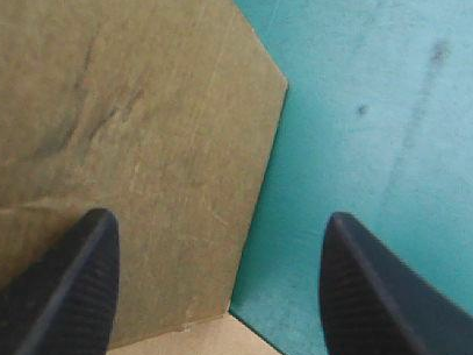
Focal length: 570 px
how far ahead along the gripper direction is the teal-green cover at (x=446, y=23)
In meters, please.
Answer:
about 0.130 meters
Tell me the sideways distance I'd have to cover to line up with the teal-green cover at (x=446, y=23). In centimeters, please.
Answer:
right 9.4 centimeters
